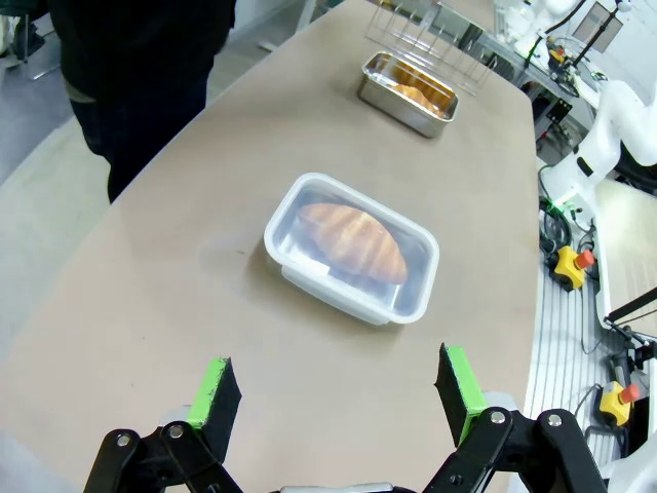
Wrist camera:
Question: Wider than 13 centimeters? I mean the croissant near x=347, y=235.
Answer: no

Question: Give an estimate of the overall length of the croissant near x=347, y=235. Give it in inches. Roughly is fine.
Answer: 5

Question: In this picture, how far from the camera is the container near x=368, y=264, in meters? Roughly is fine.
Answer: 0.42

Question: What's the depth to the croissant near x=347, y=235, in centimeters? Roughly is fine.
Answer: 42

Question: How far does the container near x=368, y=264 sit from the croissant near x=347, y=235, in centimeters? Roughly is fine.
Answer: 4

